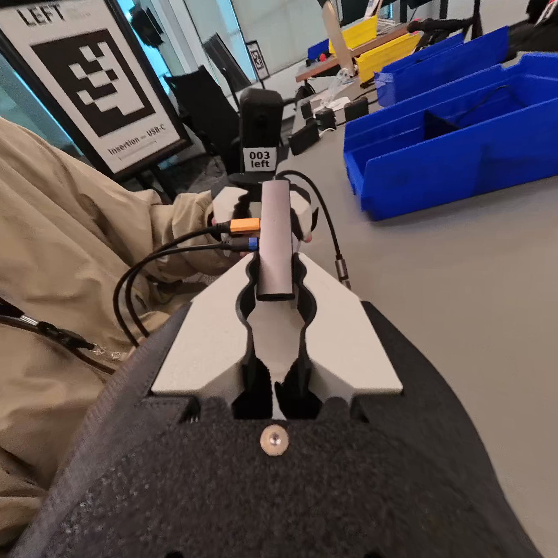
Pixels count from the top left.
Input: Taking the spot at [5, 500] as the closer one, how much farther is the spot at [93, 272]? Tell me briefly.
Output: Something like 11.7 centimeters.
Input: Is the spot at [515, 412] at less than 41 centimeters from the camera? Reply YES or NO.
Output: YES
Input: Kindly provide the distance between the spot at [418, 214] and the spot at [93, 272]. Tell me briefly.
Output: 47.2 centimeters or so.
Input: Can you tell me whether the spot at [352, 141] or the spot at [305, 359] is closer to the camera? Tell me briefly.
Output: The spot at [305, 359], it seems.
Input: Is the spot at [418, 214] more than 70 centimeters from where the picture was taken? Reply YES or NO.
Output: NO
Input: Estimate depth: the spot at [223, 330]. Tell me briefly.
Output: Looks like 8.1 centimeters.
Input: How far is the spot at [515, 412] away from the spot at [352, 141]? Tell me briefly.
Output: Approximately 47.6 centimeters.
